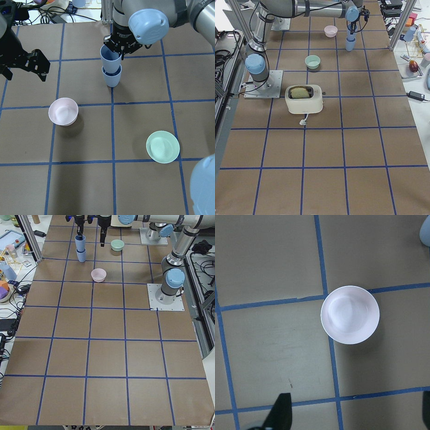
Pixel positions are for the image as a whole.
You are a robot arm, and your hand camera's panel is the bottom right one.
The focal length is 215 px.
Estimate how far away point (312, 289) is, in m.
0.475
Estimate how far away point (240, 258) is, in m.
0.466
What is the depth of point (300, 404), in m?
0.503
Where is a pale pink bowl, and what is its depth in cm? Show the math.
Pixel: (349, 315)
Endpoints: (320, 315), (379, 315)
Apparent span = 379 - 320 = 59 px
True span ~ 12.1 cm
Distance from the camera = focal length * true span / apparent span = 215 * 12.1 / 59 = 44.1 cm
